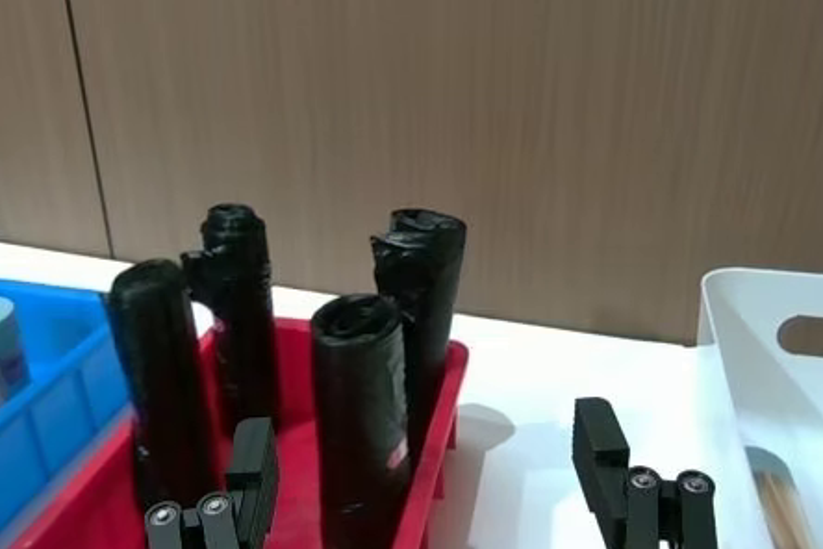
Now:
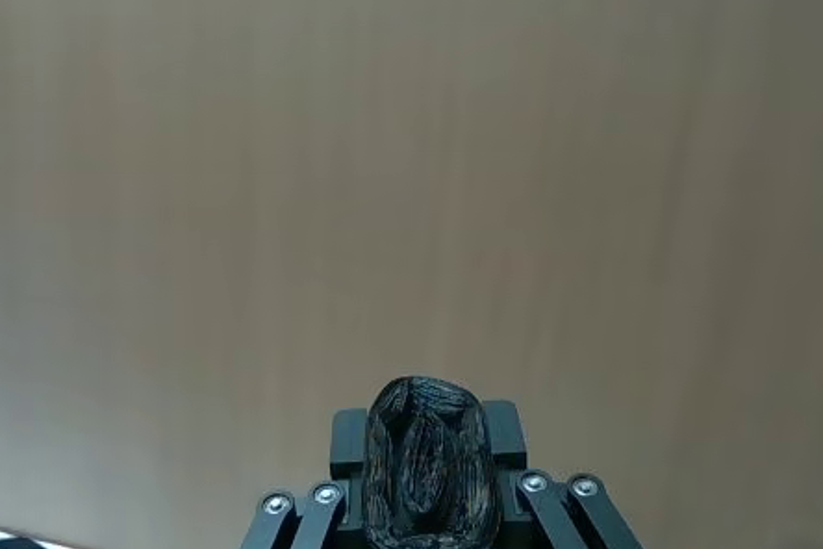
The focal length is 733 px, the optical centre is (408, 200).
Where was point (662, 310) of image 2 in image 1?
out of view
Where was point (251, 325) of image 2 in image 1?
[552, 85]
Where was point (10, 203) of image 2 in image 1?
[340, 3]
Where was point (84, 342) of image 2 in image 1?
[402, 119]
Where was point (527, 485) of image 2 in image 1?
on the gripper
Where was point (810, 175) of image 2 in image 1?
out of view
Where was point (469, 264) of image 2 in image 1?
[757, 1]
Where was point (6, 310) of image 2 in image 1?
[335, 100]
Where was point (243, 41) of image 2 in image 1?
out of view
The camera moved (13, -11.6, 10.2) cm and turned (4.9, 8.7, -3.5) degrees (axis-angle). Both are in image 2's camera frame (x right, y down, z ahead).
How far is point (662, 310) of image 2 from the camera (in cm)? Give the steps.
Match in image 1: out of view, so can't triangulate
Depth ~ 41.6 cm
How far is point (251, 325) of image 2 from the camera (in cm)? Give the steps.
Match in image 1: (552, 85)
Lens distortion: small
With the camera's turn undone = (552, 85) rotated by (-4.9, -8.7, 3.5) degrees = (443, 156)
Shift in x = 443 - 251 = 192 px
Pixels from centre = 443 - 408 = 35 px
Depth = (focal length * move right - pixels from centre * move ahead) / shift = (733 * 13 - 35 * 10.2) / 192 = (9529 - 357) / 192 = 9172 / 192 = 47.8 cm
